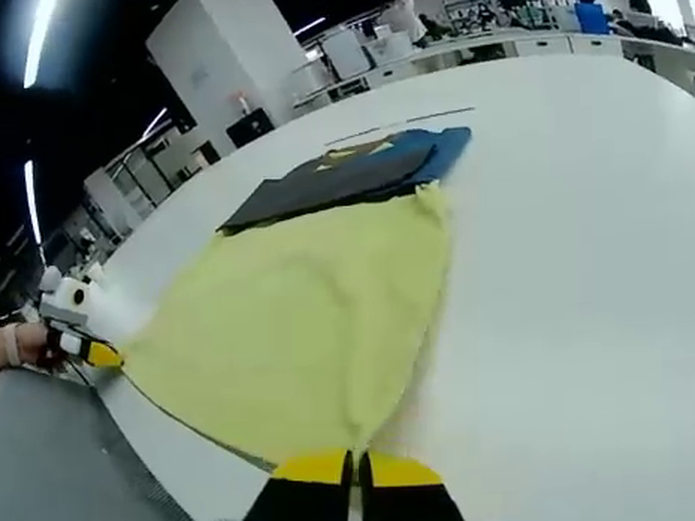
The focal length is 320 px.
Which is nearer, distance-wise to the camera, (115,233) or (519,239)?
(519,239)

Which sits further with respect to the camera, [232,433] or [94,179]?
[94,179]

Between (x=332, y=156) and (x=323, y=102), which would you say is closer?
(x=332, y=156)

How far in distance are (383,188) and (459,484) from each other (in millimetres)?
251

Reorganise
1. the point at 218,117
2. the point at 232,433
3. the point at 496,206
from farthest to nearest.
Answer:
the point at 218,117, the point at 496,206, the point at 232,433

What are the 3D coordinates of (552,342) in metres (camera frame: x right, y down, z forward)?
(0.094, 0.035, 0.119)

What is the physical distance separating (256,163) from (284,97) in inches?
91.68

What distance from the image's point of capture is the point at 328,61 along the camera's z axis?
2343 millimetres

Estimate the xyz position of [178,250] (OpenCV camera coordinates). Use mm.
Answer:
(-314, -28, 530)

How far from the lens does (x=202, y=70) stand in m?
2.471

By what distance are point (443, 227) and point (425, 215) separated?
0.027 m

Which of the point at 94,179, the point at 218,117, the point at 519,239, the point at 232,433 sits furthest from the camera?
the point at 94,179

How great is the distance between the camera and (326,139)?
63.4cm

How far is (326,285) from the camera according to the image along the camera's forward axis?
22.4cm

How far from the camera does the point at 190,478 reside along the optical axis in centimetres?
14.3

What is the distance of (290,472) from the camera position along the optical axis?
78 mm

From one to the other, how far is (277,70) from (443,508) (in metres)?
3.301

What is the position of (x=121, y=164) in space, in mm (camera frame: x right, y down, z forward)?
(-4473, -2088, 4940)

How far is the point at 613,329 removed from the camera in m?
0.106

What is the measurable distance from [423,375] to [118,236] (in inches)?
262.75

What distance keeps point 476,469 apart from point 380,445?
4.4 cm

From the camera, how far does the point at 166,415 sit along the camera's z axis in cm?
19.7

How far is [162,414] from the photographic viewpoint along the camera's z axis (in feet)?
0.661
